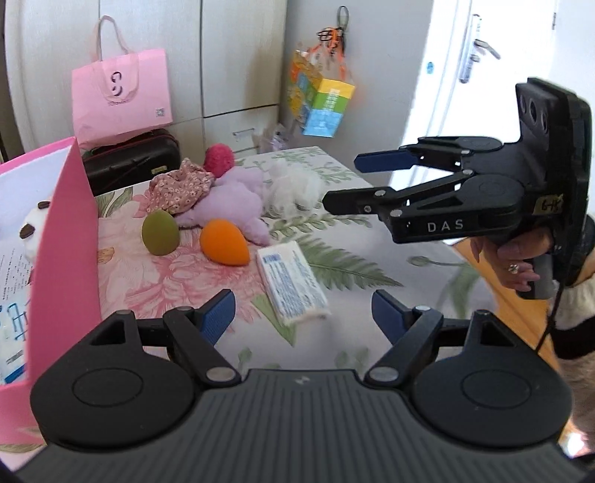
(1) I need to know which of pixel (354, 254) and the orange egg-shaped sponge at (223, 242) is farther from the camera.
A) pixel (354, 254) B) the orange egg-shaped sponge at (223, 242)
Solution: A
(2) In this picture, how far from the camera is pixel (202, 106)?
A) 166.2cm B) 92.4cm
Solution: B
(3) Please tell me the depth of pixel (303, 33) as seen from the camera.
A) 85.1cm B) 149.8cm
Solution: A
